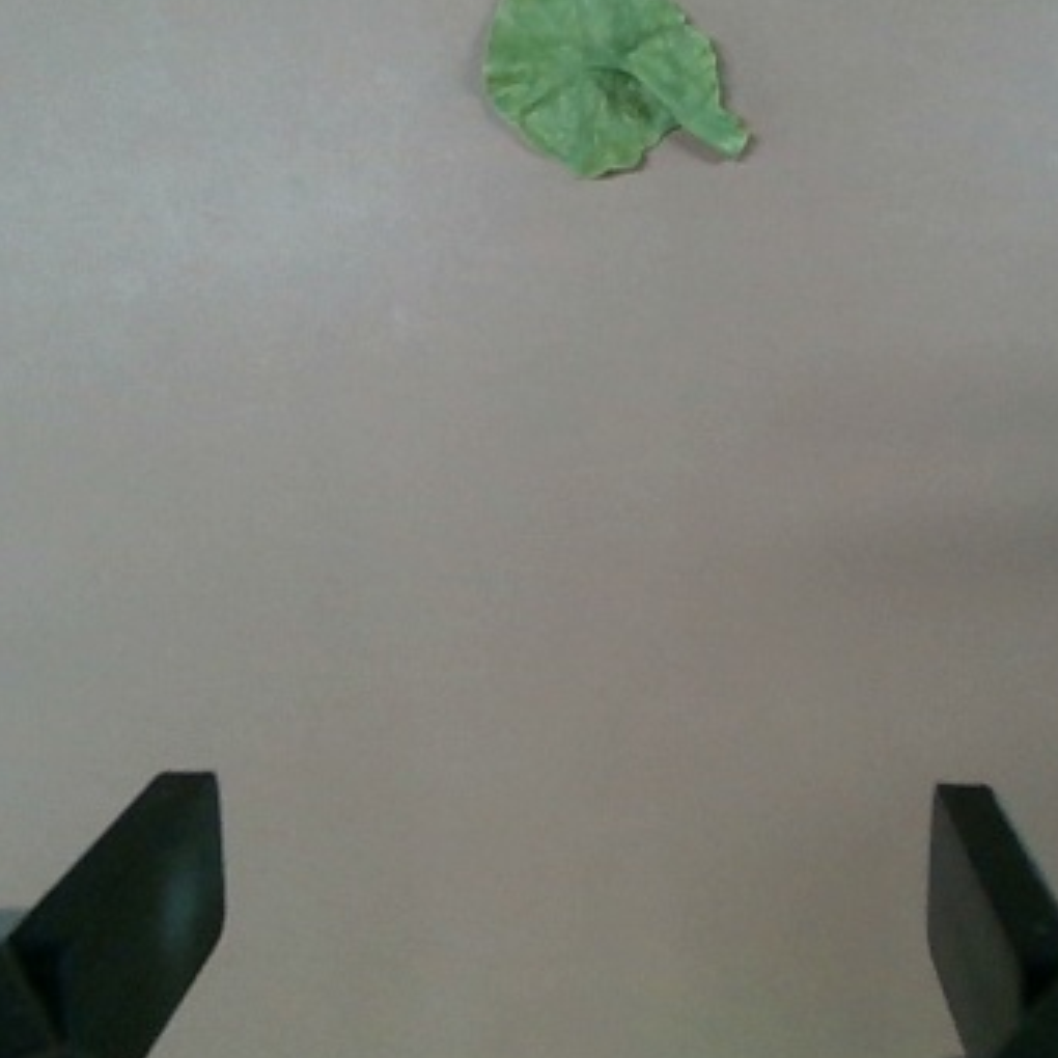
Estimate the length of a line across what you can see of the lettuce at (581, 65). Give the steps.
Actual size ≈ 12.3 cm
Opposite edges: (482, 82), (713, 44)
Apparent size = √((713 − 482)² + (82 − 44)²) = 234 px
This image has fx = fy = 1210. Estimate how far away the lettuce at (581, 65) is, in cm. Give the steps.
Depth = focal length × actual size / apparent size = 1210 × 12.3 / 234 = 63.6 cm
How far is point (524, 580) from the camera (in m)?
0.675
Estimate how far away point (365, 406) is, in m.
0.663
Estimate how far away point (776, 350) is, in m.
0.665
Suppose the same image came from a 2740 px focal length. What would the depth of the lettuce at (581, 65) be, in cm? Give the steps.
Depth = focal length × actual size / apparent size = 2740 × 12.3 / 234 = 144.0 cm
